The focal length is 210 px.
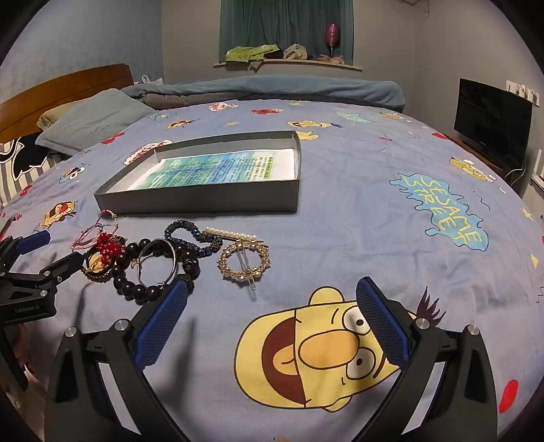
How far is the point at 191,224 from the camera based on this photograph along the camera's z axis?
20.6 centimetres

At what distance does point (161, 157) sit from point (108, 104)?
95.1cm

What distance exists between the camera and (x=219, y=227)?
202 millimetres

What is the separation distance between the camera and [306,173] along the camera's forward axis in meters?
0.283

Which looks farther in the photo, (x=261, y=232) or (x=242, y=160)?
(x=242, y=160)

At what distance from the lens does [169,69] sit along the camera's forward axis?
5.786ft

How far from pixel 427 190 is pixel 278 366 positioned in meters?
0.294

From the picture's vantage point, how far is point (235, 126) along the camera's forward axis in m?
0.557

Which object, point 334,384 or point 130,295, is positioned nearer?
point 334,384

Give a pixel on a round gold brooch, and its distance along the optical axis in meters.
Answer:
[243,262], 0.164 meters

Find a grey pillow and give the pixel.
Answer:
[98, 122]

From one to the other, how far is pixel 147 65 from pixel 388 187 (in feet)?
8.035

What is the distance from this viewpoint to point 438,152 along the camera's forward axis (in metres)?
0.398

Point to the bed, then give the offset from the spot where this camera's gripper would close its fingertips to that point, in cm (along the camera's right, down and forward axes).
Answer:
(340,211), offset (7.3, -4.9, 8.2)

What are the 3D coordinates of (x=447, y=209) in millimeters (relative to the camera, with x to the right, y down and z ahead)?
(238, -18, 205)

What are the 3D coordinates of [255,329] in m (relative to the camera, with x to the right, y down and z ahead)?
(-0.009, 0.068, 0.121)

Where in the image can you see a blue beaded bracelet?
(193, 235)

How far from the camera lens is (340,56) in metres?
1.705

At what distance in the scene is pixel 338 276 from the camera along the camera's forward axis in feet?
0.478

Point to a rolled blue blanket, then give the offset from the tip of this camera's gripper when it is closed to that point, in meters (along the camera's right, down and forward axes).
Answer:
[272, 87], offset (0.015, -0.806, 0.879)

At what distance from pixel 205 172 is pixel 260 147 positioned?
109 millimetres

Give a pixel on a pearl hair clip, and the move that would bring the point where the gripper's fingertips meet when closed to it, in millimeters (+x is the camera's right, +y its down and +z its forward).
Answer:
(234, 235), offset (-32, -26, 59)

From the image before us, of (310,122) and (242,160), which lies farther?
(310,122)
